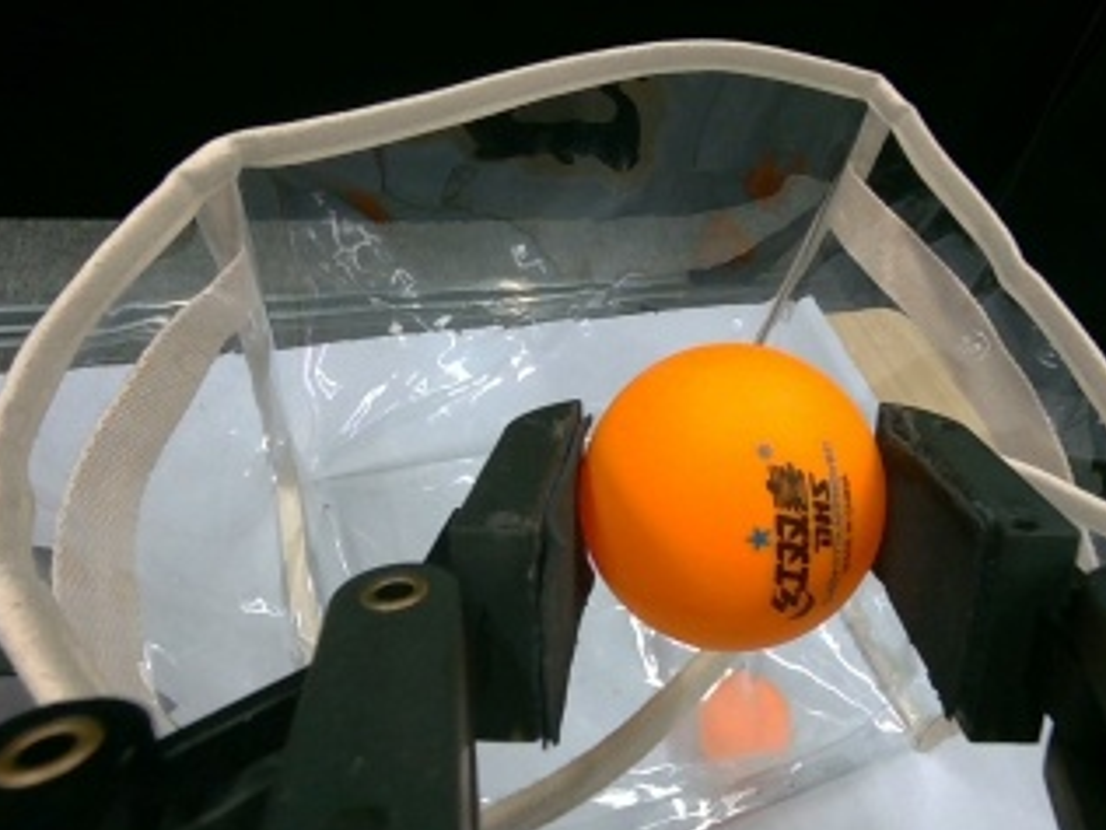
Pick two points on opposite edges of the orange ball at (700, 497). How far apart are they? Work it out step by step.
True size ~ 3.5 cm
Edges: (582, 497), (883, 497)
Size in pixels = 883 - 582 = 301 px
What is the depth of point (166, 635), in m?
0.30
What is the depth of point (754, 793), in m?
0.32
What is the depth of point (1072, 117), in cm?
120.8
